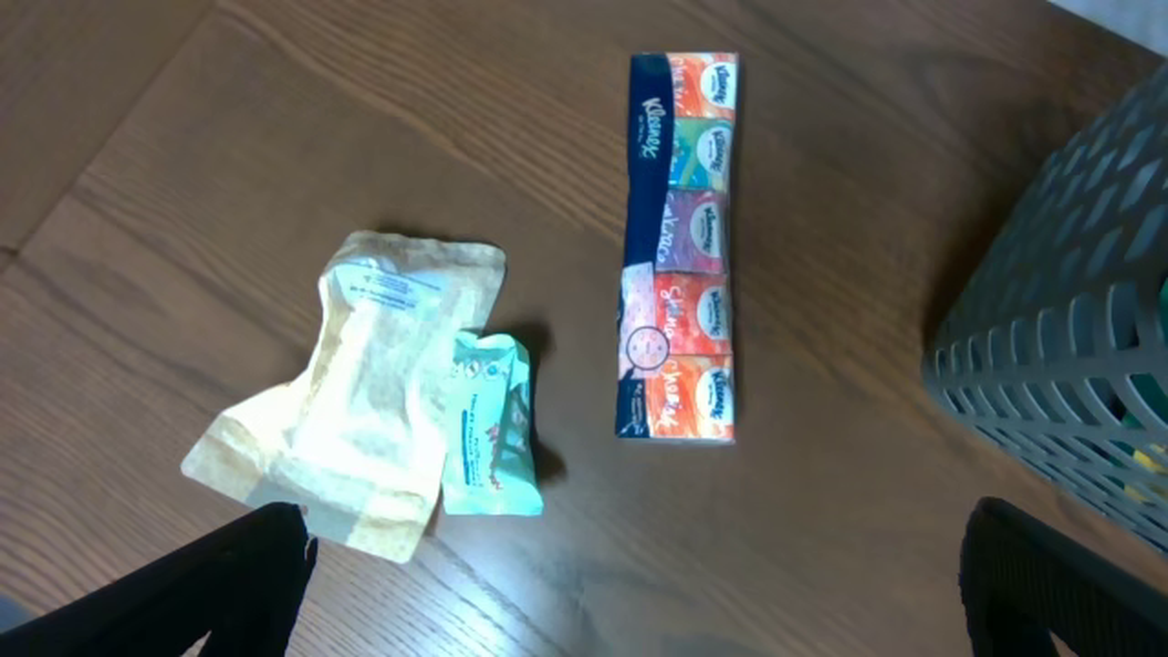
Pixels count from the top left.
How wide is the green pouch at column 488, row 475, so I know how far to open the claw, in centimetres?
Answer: 5.3 centimetres.
